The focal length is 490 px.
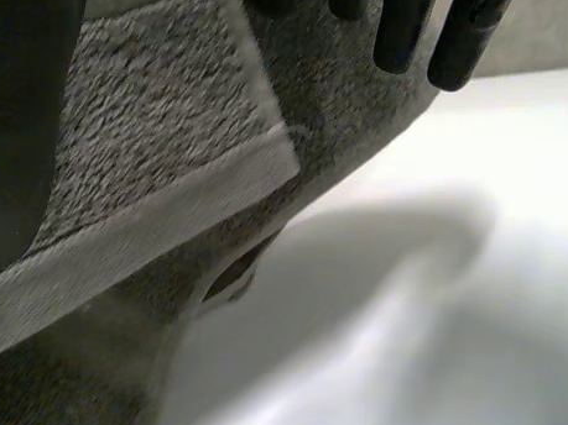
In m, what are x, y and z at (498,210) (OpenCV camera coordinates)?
(0.131, -0.001, 0.308)

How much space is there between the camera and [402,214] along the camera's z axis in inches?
12.93

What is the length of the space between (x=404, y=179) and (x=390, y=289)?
142 mm

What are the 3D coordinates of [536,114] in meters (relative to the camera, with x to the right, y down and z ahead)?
(0.234, -0.092, 0.462)

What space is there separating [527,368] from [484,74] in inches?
21.56

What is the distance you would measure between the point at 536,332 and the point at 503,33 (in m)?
0.53

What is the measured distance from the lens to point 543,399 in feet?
0.59

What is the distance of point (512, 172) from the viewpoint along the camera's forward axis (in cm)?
35.3

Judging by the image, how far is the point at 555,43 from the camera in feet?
1.97

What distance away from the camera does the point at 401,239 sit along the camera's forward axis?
0.988ft

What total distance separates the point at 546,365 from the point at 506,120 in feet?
1.07

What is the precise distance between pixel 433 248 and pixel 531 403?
0.376ft

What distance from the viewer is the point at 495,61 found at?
25.26 inches

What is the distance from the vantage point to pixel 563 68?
1.981 feet

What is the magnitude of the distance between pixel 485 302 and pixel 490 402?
0.200 ft

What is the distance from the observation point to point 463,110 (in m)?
0.52

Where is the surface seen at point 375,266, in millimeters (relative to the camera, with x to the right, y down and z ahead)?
(51, 30, 281)

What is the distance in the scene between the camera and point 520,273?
0.812ft
